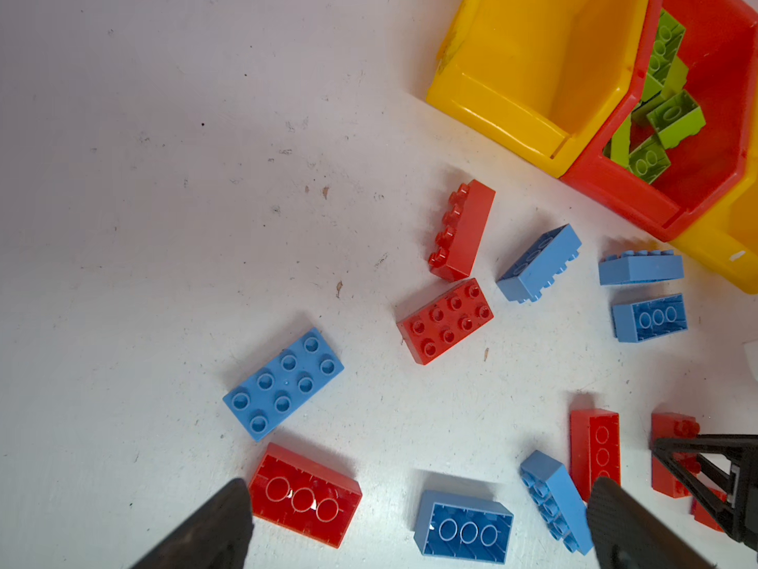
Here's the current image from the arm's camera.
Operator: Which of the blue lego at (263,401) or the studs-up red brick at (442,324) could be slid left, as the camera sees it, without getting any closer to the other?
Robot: the blue lego
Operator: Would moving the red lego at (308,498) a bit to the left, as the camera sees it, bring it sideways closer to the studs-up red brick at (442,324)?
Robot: no
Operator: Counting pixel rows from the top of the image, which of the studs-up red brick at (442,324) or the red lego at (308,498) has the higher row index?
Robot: the red lego
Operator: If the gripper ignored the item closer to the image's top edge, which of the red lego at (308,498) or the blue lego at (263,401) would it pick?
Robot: the red lego
